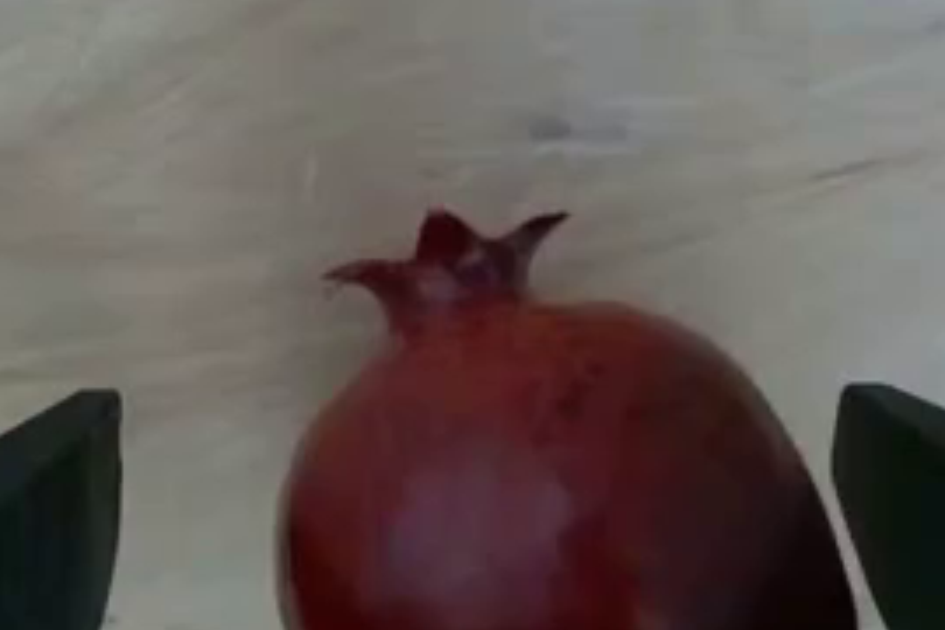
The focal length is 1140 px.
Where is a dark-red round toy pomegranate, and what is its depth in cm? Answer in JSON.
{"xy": [575, 624], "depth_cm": 8.2}
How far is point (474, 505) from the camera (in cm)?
8.6
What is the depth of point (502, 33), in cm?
11.4
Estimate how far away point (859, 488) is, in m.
0.102
